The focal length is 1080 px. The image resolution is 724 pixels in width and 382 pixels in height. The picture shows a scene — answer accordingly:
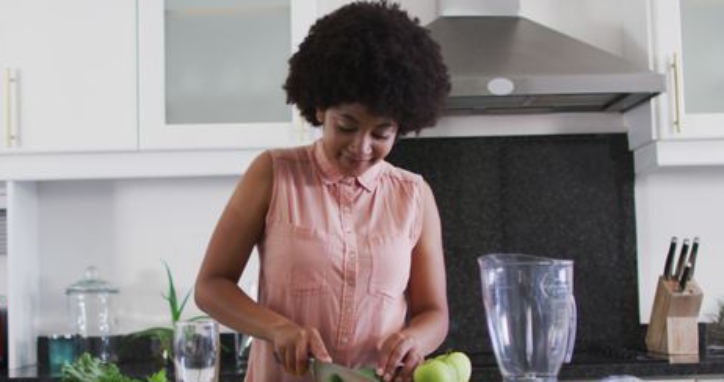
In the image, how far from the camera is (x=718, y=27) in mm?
3091

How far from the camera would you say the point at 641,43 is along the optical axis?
308 centimetres

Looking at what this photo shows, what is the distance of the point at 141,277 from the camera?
3335 millimetres

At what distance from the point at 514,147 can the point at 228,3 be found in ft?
3.17

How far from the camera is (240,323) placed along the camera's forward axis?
1707 mm

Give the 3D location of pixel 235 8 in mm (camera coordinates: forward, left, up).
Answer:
(3097, 361, 522)

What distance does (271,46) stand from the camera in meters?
3.07

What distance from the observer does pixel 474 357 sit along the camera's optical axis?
10.2ft

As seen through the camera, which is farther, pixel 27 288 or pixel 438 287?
pixel 27 288

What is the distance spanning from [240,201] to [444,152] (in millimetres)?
1562

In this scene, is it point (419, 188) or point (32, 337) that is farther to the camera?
point (32, 337)

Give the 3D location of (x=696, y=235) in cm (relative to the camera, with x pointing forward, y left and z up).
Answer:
(334, -102, -14)

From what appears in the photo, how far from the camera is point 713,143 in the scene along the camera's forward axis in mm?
3038

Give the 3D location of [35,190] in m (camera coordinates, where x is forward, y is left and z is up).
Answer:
(3.31, 1.01, 0.00)

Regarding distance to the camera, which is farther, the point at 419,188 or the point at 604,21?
the point at 604,21

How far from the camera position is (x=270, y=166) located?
6.04ft

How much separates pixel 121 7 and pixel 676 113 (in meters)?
1.57

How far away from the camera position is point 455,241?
130 inches

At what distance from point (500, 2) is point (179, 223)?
1.18m

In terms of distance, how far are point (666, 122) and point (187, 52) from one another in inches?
53.3

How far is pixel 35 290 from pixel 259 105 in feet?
3.05
